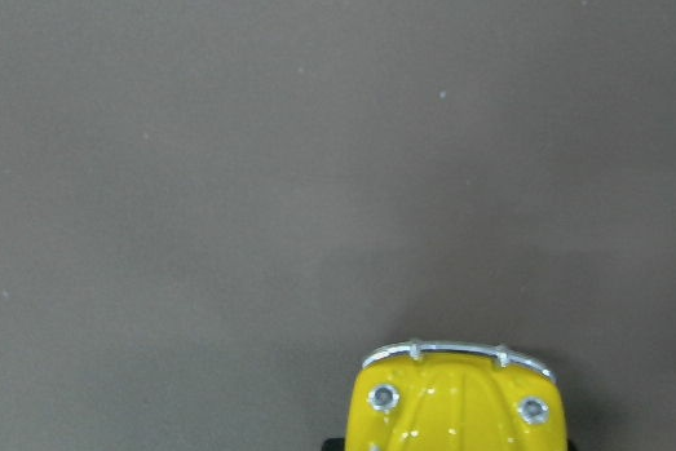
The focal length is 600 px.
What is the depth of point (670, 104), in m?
0.142
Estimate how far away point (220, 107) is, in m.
0.152
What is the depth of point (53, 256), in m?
0.161
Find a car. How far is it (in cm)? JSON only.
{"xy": [425, 396], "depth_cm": 12.6}
